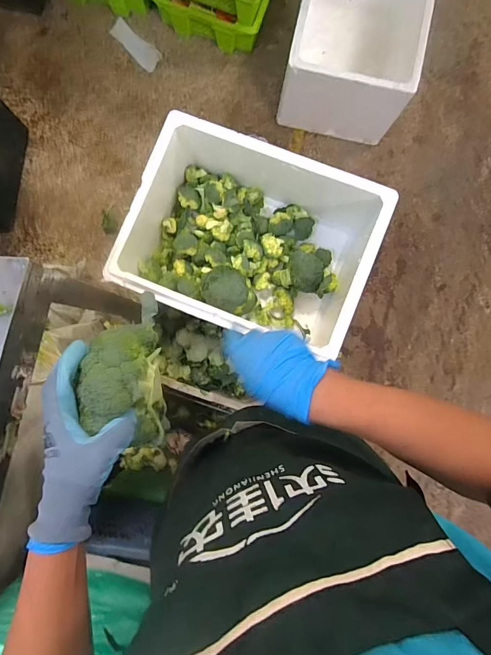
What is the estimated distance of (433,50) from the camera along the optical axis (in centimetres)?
139.6

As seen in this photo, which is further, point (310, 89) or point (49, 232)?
point (49, 232)

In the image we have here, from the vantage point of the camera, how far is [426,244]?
138.1 cm

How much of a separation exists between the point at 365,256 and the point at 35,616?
765 millimetres

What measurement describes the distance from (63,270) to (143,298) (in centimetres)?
86.1

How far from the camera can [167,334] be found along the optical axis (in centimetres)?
105.2

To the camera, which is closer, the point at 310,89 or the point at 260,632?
the point at 260,632

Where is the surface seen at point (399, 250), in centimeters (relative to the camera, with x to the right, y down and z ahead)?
(56.9, -28.8, 137.7)

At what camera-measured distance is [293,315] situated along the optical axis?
1042 millimetres

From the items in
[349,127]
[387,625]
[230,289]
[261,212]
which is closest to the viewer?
[387,625]

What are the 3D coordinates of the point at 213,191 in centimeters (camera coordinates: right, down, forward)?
(-8.5, -36.3, 96.7)

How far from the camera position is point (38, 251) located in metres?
1.311

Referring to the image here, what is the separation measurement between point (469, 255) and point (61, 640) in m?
1.536

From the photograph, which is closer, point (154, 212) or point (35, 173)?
point (154, 212)

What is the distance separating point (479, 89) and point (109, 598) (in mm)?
1941

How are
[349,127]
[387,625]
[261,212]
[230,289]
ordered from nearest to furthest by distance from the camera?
[387,625], [230,289], [261,212], [349,127]

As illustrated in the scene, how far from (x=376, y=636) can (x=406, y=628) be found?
0.017 meters

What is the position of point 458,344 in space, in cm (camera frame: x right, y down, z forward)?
(77.5, 5.8, 136.8)

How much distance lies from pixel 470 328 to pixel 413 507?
129.5cm

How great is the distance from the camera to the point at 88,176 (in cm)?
133.7

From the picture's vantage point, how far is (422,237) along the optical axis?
1380mm

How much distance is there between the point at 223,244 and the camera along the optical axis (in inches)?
39.45

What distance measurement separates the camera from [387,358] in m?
1.346
